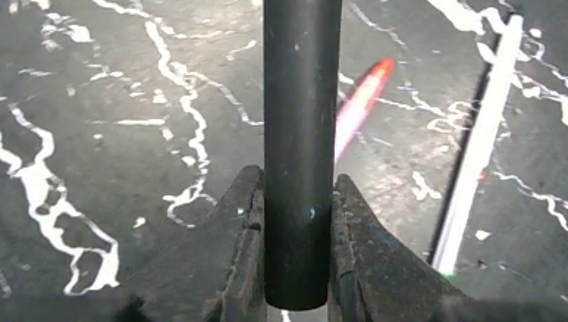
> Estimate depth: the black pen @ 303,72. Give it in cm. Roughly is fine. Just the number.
11
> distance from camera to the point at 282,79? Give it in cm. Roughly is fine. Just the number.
11
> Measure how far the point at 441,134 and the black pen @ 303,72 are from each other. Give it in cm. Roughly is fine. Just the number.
19
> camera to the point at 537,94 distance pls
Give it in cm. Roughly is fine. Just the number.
29
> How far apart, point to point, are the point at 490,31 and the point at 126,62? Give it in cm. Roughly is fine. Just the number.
16
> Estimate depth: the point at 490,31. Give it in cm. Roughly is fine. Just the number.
29
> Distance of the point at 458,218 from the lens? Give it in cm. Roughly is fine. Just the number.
28
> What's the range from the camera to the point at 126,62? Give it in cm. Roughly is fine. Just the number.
27
